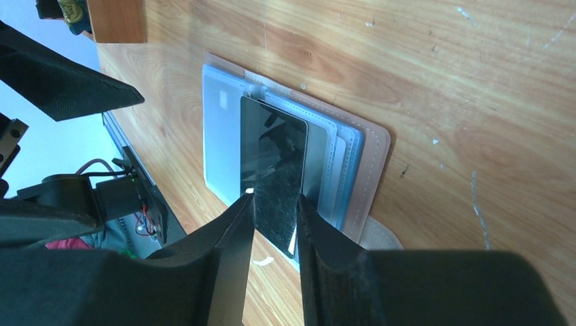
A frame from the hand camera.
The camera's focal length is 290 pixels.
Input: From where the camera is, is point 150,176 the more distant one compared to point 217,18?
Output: Yes.
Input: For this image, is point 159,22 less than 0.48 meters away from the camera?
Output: Yes.
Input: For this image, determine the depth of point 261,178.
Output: 0.175 meters.
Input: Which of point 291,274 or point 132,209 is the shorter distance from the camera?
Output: Point 291,274.
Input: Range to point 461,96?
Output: 0.092 meters.
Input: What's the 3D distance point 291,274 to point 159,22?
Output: 0.254 meters.
